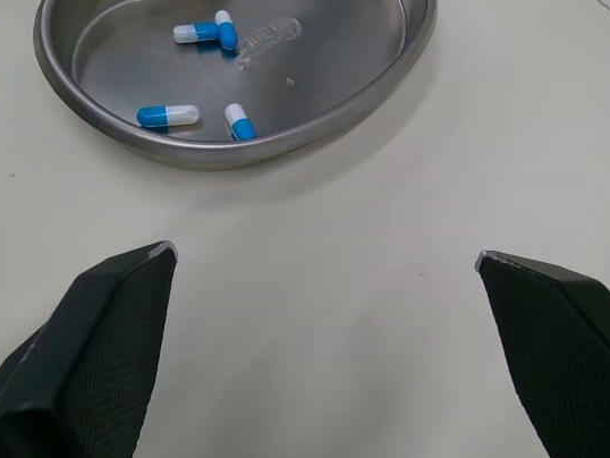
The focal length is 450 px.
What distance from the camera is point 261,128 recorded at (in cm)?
17.8

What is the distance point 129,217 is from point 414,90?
0.134 meters

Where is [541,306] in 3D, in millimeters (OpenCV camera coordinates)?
(42, 14, 78)

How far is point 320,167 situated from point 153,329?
4.20 inches

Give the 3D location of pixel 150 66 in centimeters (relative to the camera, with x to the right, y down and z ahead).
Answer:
(-6.5, -6.8, 18.2)

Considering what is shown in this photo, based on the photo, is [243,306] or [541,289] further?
[243,306]

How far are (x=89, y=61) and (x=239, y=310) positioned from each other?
11.9cm

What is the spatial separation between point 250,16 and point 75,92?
0.313 ft

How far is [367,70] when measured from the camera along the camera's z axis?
7.89 inches

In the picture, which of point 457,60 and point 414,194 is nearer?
point 414,194

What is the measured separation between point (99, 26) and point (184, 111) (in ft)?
0.186

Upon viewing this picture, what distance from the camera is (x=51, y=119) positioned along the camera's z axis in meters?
0.162

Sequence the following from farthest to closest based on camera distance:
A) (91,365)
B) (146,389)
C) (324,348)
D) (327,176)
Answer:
(327,176)
(324,348)
(146,389)
(91,365)

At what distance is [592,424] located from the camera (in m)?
0.065

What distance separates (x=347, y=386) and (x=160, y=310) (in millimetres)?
73

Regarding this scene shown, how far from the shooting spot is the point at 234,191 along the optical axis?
16.5 cm

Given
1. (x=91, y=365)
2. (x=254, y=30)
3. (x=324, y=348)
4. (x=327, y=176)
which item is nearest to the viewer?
(x=91, y=365)

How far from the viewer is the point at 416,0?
207mm

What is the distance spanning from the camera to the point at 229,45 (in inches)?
7.54

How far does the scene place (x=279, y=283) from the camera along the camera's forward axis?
0.152 meters

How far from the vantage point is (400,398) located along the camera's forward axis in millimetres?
135

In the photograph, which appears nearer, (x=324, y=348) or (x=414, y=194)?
(x=324, y=348)

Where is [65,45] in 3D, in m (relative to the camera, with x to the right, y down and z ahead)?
(-0.091, -0.070, 0.165)
